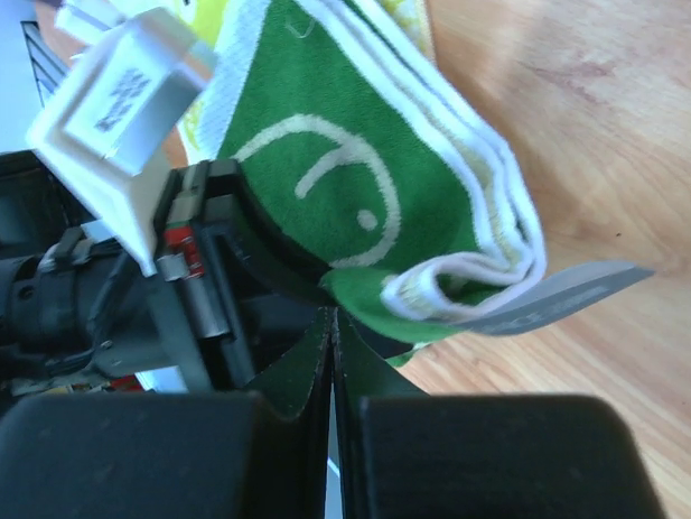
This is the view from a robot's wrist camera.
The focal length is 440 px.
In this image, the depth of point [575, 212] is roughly 6 inches.
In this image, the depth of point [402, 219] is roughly 8 inches.
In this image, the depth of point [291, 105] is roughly 8 inches.
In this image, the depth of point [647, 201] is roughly 5 inches.
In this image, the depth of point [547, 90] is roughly 6 inches.
